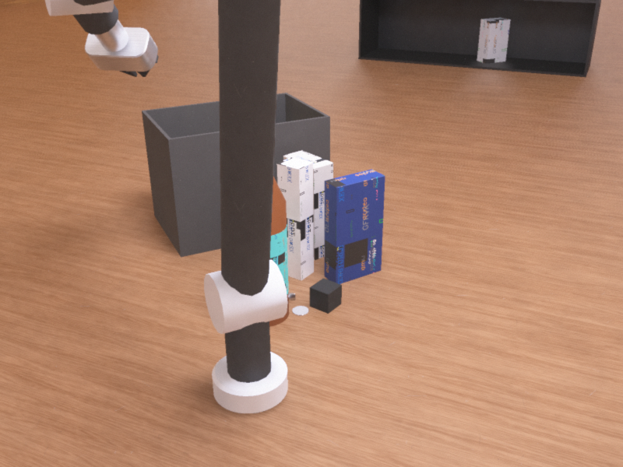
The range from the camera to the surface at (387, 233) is 50.1 inches.
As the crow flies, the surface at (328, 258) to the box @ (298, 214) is 3.7 inches.
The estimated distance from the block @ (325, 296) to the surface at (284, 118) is 20.2 inches.
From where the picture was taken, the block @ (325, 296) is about 39.8 inches away.
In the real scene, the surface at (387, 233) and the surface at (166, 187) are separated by 16.6 inches, point to point.
